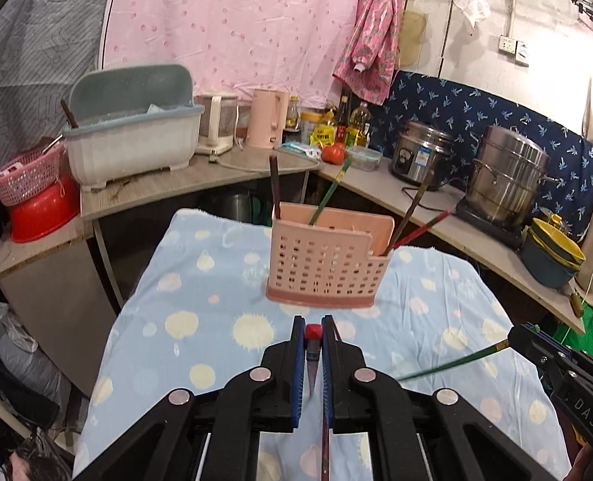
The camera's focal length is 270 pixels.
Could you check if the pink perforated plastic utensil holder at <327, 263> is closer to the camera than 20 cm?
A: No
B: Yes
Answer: A
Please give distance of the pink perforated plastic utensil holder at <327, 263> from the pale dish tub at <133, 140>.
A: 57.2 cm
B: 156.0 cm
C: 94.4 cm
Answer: A
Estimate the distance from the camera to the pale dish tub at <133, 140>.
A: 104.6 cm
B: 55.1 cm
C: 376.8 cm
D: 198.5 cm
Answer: B
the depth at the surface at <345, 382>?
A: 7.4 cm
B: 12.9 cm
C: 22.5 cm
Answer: A
